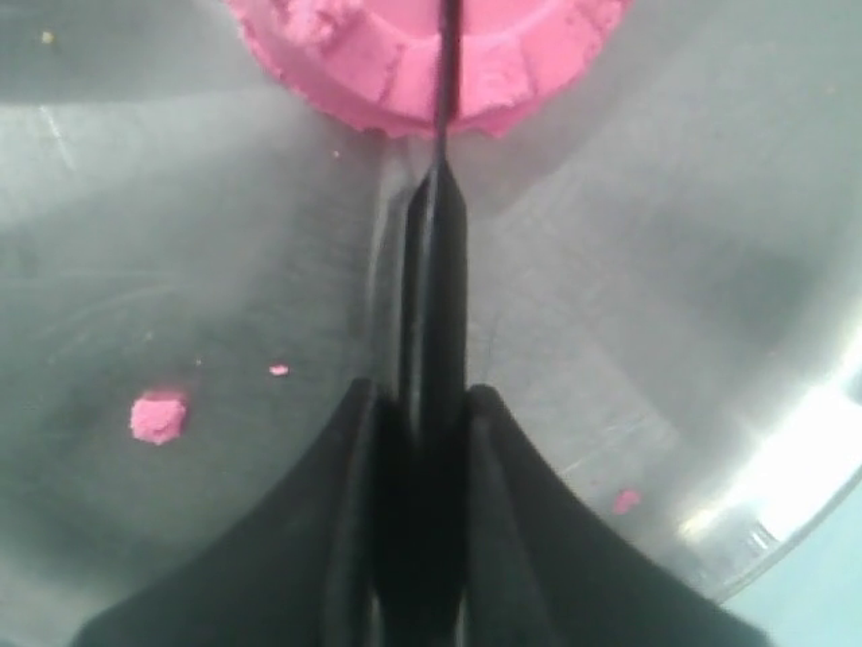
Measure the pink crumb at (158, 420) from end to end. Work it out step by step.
Real size ~ 1.0 cm
Endpoints: (158, 391), (158, 444)
Size in pixels = 444 - 391 = 53 px
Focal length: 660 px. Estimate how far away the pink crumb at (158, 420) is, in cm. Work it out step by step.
Depth = focal length * real size / size in pixels = 660 * 1.0 / 53 = 12.5 cm
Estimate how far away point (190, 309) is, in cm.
12.6
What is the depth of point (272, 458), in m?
0.133
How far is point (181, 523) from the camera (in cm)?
13.1
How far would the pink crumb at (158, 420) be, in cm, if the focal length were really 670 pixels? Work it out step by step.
Depth = focal length * real size / size in pixels = 670 * 1.0 / 53 = 12.6 cm
